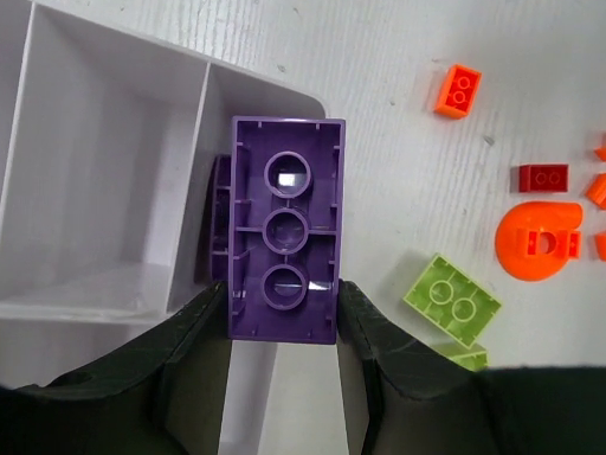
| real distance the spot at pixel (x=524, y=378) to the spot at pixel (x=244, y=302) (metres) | 0.108 |
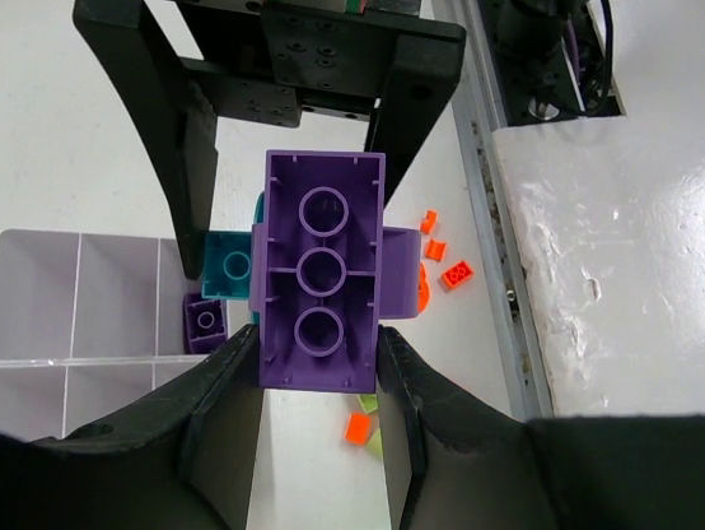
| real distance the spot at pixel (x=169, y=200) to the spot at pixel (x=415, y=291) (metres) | 0.104 |
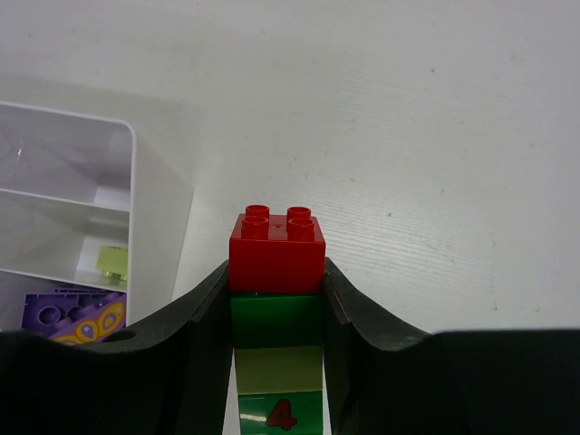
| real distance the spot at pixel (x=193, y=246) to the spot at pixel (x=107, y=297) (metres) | 0.098 |
